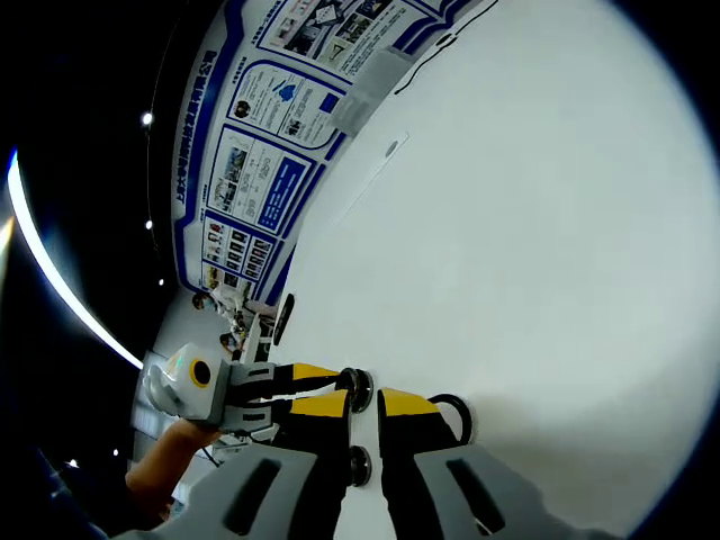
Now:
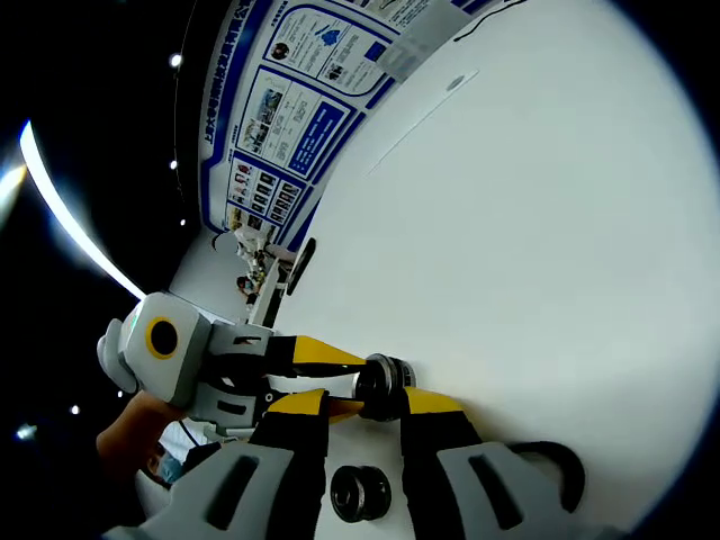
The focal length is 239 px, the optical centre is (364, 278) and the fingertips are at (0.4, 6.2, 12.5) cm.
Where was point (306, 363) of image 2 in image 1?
[303, 379]
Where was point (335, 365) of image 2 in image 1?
[321, 377]
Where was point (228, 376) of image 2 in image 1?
[246, 399]
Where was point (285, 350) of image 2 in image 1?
[286, 374]
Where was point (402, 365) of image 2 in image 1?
[364, 370]
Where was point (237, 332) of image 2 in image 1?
[250, 368]
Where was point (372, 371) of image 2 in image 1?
[347, 376]
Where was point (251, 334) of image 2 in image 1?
[260, 368]
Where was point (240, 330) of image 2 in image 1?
[251, 366]
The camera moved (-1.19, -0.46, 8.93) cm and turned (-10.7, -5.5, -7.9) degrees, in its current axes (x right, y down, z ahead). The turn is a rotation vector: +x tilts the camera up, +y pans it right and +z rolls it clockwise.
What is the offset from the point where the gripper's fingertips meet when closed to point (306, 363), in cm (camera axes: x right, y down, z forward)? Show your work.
In image 1: (303, 379)
Lens distortion: too large to triangulate
Estimated depth ≈ 13.6 cm
Right of the camera ≈ -3.5 cm
Down from the camera ≈ 5.2 cm
Offset = (right, down, depth) - fingertips = (-3.5, 5.2, 13.6) - (0.4, 6.2, 12.5) = (-3.9, -1.0, 1.1) cm
Between the fingers? maybe
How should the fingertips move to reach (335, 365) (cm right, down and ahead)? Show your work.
In image 1: (321, 377)
Lens distortion: too large to triangulate
Estimated depth ≈ 13.6 cm
Right of the camera ≈ -1.7 cm
Down from the camera ≈ 5.2 cm
Offset = (right, down, depth) - fingertips = (-1.7, 5.2, 13.6) - (0.4, 6.2, 12.5) = (-2.1, -1.0, 1.1) cm
Between the fingers? maybe
